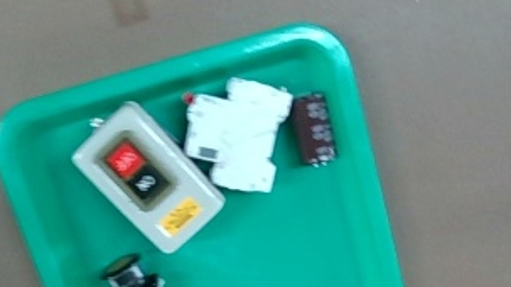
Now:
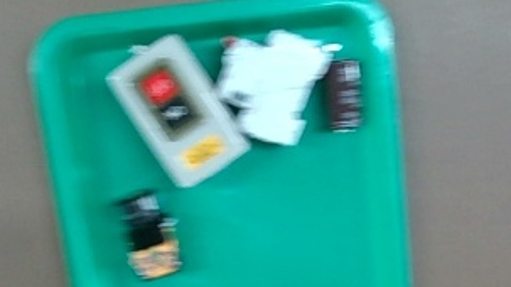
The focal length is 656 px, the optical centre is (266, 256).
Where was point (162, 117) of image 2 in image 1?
[133, 189]
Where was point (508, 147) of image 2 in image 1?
[485, 149]
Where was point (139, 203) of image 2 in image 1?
[127, 273]
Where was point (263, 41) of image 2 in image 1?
[223, 90]
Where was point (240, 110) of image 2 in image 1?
[211, 165]
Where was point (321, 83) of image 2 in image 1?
[287, 122]
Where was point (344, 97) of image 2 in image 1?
[315, 132]
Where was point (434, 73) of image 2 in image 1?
[400, 89]
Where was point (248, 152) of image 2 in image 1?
[227, 204]
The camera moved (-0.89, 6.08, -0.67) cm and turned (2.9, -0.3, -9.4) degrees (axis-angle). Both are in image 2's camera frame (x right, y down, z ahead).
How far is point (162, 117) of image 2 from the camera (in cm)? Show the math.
In image 1: (133, 189)
Lens distortion: small
With the camera's turn undone = (133, 189) rotated by (-2.9, 0.3, 9.4) degrees = (147, 202)
Parallax in y = 202 - 117 = 85 px
Pixels from centre = 202 - 256 = -54 px
Depth = (focal length * move down - pixels from centre * move ahead) / parallax = (656 * 6.08 - (-54) * (-0.67)) / 85 = (3988.48 - 36.18) / 85 = 3952.3 / 85 = 46.5 cm
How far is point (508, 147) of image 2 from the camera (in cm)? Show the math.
In image 1: (485, 149)
Lens distortion: small
With the camera's turn undone = (485, 149) rotated by (-2.9, 0.3, 9.4) degrees = (499, 220)
Parallax in y = 220 - 147 = 73 px
Pixels from centre = 220 - 256 = -36 px
Depth = (focal length * move down - pixels from centre * move ahead) / parallax = (656 * 6.08 - (-36) * (-0.67)) / 73 = (3988.48 - 24.12) / 73 = 3964.36 / 73 = 54.3 cm
